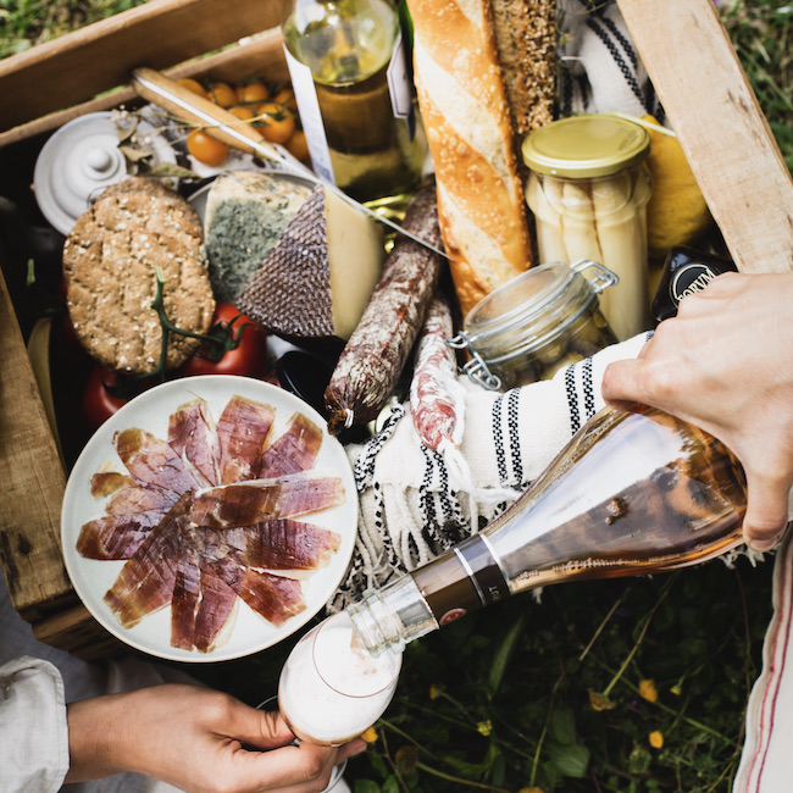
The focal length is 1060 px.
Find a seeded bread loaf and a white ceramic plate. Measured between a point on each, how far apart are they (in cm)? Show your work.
Seeded bread loaf: at (131, 277), depth ≈ 71.8 cm
White ceramic plate: at (159, 423), depth ≈ 66.6 cm
Offset in the image plane ≈ 10.3 cm
Depth offset = 71.8 − 66.6 = 5.2 cm
Total distance = √(offset in the image plane² + depth offset²) = √(10.3² + 5.2²) = 11.5 cm
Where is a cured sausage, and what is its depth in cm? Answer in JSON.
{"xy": [388, 321], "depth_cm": 67.9}
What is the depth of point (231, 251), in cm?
73.7
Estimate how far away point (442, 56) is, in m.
0.672
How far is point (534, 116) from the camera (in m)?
0.717
